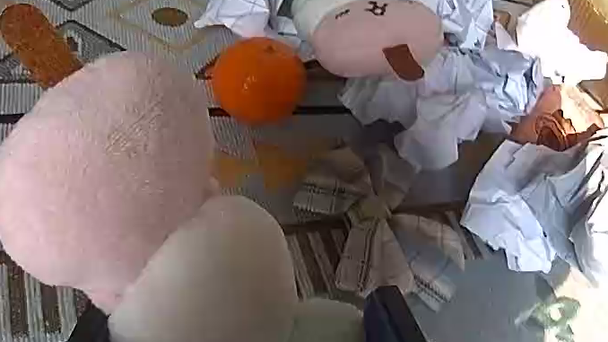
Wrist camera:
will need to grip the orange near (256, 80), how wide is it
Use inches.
~1.5 in

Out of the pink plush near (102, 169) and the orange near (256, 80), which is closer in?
the pink plush

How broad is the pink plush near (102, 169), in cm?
~3.4 cm

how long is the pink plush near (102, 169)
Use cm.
~5.0 cm

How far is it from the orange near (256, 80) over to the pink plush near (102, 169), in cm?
~13.5 cm

